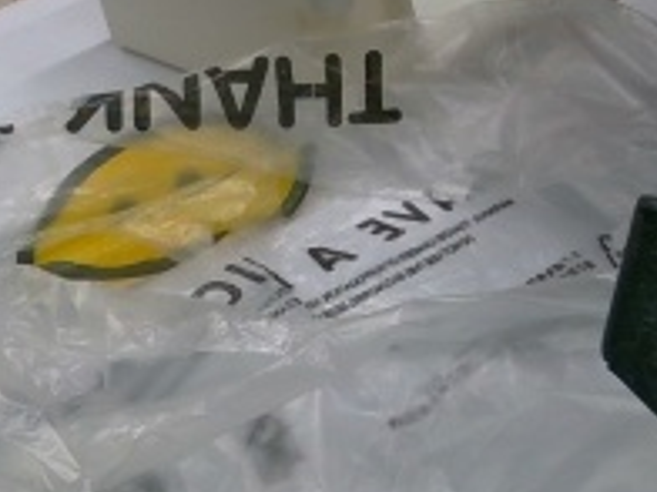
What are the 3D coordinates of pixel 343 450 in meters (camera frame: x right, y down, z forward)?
(0.003, 0.050, 0.183)

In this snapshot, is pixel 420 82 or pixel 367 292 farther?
pixel 420 82

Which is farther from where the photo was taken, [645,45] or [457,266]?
[645,45]

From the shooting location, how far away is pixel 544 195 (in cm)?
26.7

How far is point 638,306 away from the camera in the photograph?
0.310ft

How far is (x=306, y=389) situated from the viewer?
187mm

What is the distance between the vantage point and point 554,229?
255 millimetres

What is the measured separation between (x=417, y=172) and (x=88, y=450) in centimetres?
15.8

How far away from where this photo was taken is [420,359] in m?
0.202

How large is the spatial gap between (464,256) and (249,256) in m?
0.069

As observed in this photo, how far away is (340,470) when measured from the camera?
180 millimetres

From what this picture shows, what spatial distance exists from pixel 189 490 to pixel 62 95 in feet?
0.790

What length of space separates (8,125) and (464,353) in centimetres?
16.6

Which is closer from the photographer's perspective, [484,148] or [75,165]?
[75,165]

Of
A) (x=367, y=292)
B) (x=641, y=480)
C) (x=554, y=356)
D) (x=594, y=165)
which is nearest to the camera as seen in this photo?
(x=641, y=480)

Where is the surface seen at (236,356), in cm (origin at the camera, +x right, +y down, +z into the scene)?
(-2.3, 2.7, 17.7)

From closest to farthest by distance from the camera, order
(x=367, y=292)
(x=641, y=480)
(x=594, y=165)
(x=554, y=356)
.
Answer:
(x=641, y=480) → (x=554, y=356) → (x=367, y=292) → (x=594, y=165)

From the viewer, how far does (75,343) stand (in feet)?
0.620

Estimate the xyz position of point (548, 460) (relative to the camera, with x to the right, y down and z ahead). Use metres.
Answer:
(0.051, 0.051, 0.184)

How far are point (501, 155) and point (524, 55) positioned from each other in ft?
0.118

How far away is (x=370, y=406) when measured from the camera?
0.191 metres

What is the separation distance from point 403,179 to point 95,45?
0.214 m

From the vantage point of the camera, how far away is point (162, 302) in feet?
0.622
